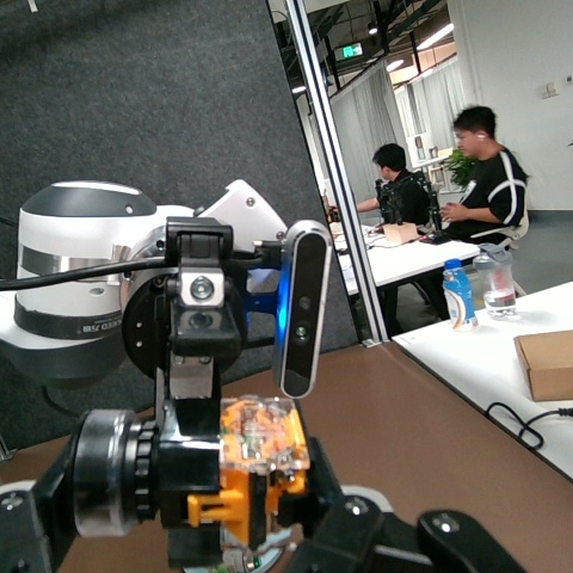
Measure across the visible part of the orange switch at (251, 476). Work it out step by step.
Physical span ~ 4.2 cm
Endpoints: (231, 534), (280, 398)
Span in pixels = sqrt((280 - 231)**2 + (534 - 398)**2) = 145 px
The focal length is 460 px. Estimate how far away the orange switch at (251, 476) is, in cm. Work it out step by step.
Depth = focal length * physical span / span in pixels = 460 * 4.2 / 145 = 13.3 cm
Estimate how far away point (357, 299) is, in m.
1.378
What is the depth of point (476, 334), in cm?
119.5
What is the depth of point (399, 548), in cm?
10.3
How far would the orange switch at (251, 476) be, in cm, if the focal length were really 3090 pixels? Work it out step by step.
Depth = focal length * physical span / span in pixels = 3090 * 4.2 / 145 = 89.5 cm
